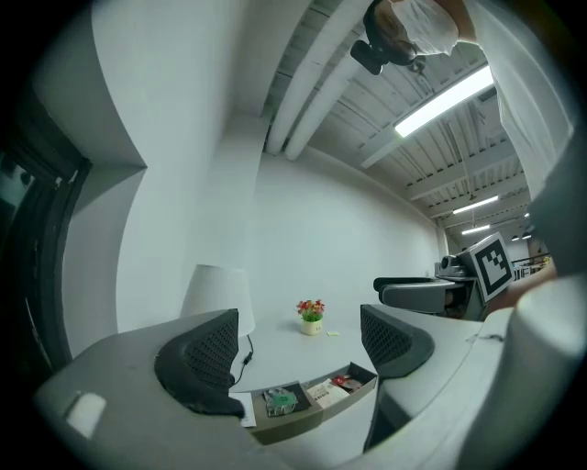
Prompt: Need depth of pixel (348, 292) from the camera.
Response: 1.41 m

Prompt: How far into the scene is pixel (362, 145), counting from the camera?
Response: 1.74 m

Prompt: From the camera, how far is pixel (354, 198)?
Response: 1.74 m

